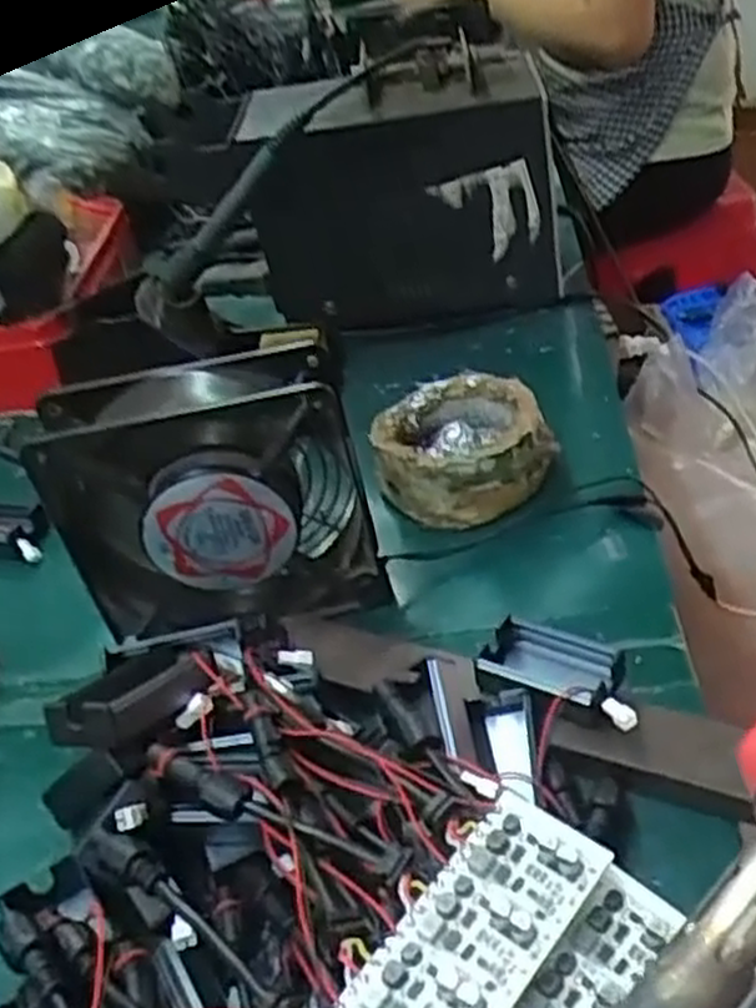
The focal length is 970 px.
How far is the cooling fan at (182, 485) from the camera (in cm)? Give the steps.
Opposite edges: (44, 511), (349, 434)
Physical span ≈ 13.7 cm
Span in the image = √((349 - 44)² + (511 - 434)²) = 315 px
Depth = focal length · physical span / span in the image = 970 · 13.7 / 315 = 42.2 cm
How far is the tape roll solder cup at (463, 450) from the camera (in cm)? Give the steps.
Opposite edges: (371, 449), (559, 449)
Physical span ≈ 9.8 cm
Span in the image = 559 - 371 = 188 px
Depth = focal length · physical span / span in the image = 970 · 9.8 / 188 = 50.6 cm
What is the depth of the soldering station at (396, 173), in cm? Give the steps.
Opposite edges: (255, 228), (554, 173)
Physical span ≈ 19.8 cm
Span in the image = √((554 - 255)² + (228 - 173)²) = 304 px
Depth = focal length · physical span / span in the image = 970 · 19.8 / 304 = 63.2 cm
